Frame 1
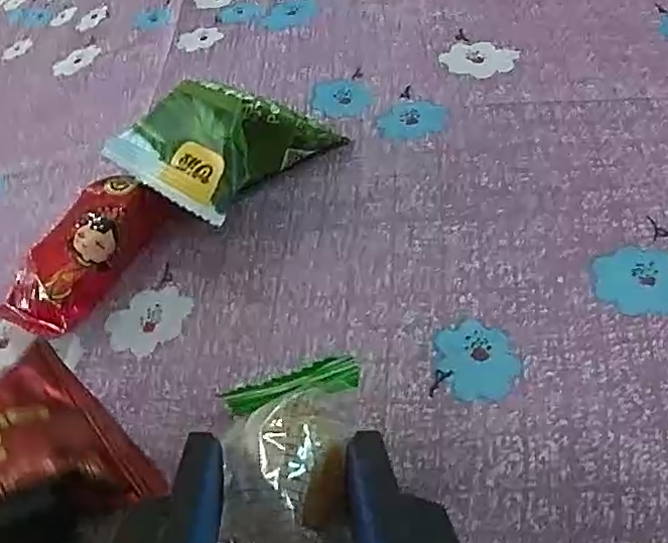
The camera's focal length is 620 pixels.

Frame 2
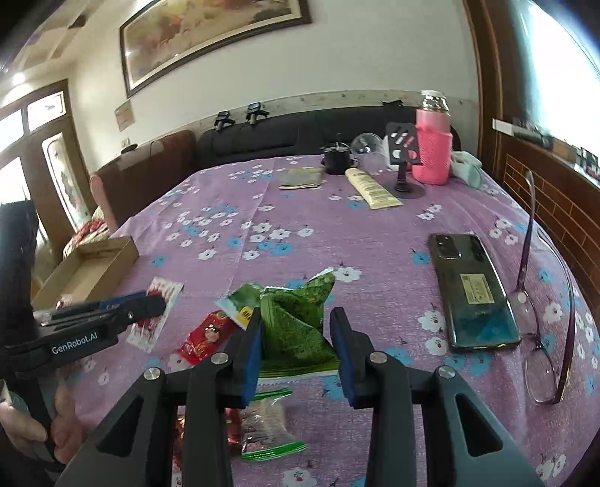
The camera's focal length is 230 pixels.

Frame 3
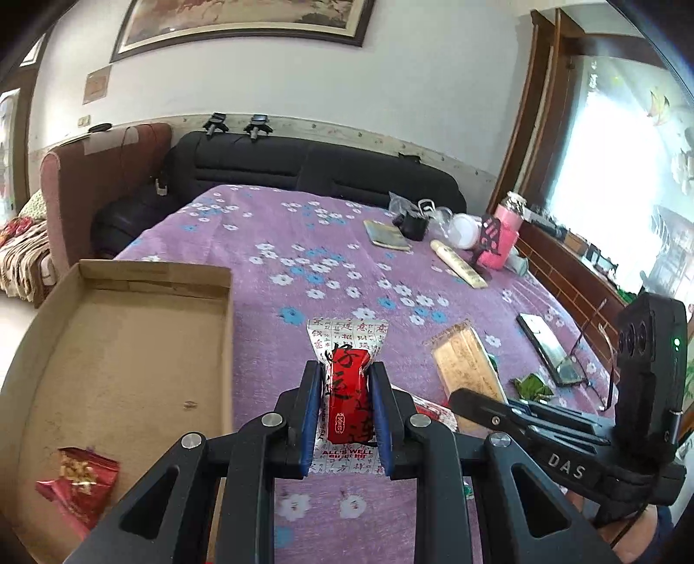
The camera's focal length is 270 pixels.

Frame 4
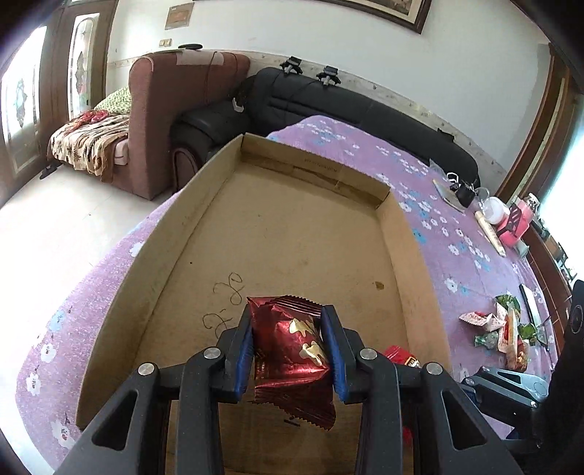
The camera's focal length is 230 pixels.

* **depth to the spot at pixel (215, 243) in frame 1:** 18.0 cm
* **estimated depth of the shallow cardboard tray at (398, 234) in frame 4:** 22.9 cm
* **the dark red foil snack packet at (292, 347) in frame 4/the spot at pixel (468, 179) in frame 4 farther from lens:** the spot at pixel (468, 179) in frame 4
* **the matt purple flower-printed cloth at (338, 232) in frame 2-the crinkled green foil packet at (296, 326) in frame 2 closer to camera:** the crinkled green foil packet
